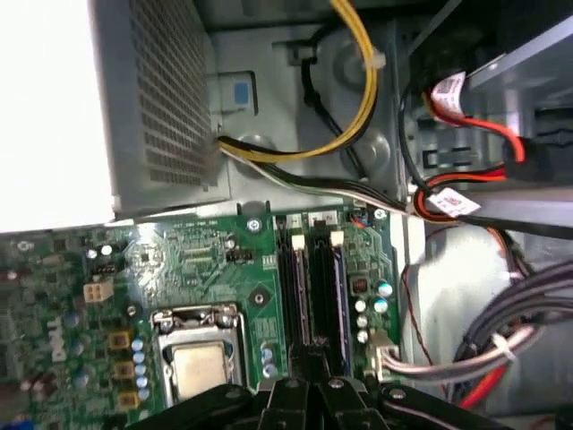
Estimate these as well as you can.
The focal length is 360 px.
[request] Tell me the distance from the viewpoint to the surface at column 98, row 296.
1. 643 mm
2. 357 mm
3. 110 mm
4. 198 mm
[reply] 4
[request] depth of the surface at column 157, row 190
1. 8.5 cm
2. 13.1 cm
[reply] 1
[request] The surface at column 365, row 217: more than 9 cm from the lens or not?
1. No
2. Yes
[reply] 2
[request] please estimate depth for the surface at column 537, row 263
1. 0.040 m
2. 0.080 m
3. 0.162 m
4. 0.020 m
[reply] 3
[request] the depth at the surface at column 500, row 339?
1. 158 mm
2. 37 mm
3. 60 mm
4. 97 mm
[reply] 1
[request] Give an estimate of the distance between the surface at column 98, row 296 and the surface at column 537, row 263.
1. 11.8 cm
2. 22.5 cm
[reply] 2
